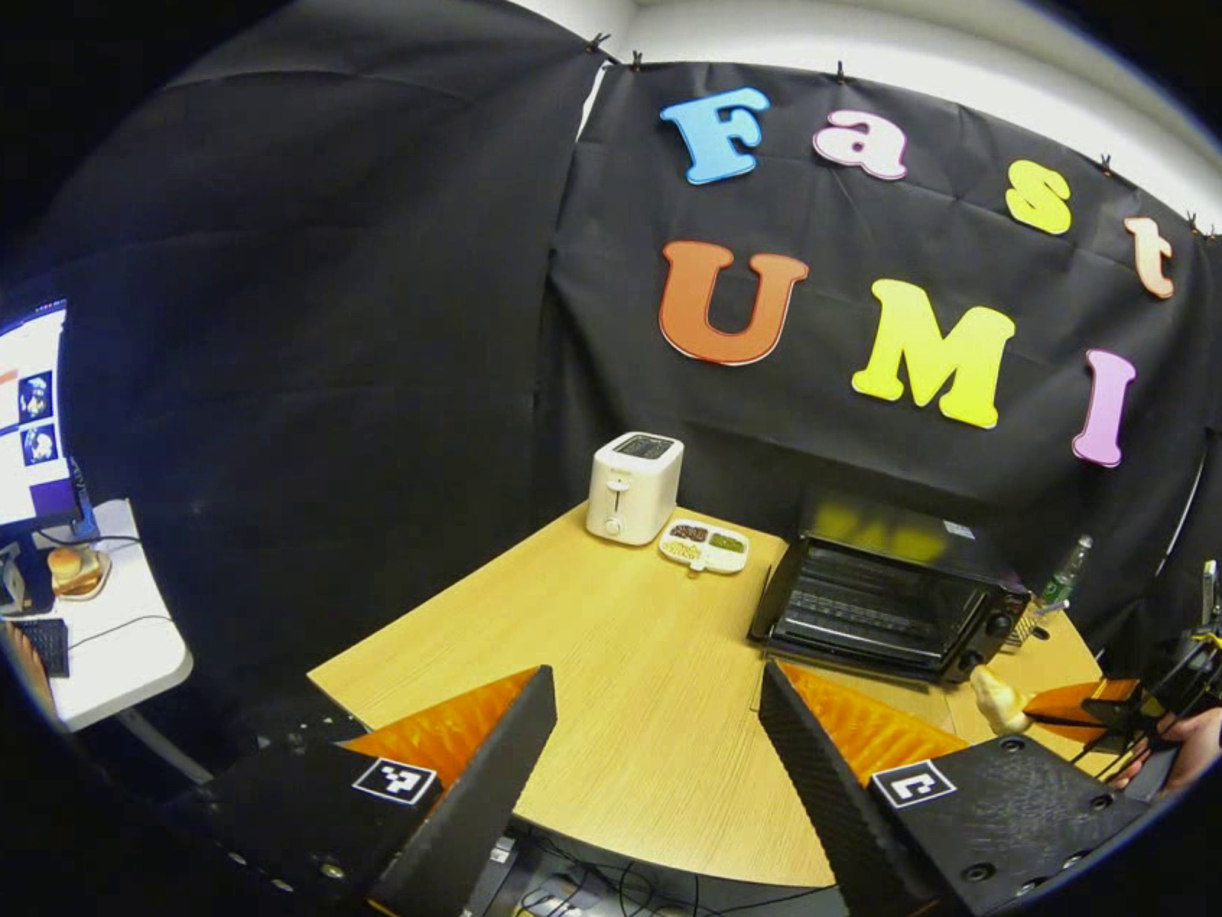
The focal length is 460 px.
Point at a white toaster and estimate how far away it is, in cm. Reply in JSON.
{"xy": [639, 458], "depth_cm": 73.0}
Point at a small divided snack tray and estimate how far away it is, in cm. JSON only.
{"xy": [704, 545], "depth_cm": 79.3}
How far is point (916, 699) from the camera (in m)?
0.46
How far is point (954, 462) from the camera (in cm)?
85.8
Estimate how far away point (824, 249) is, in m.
0.83
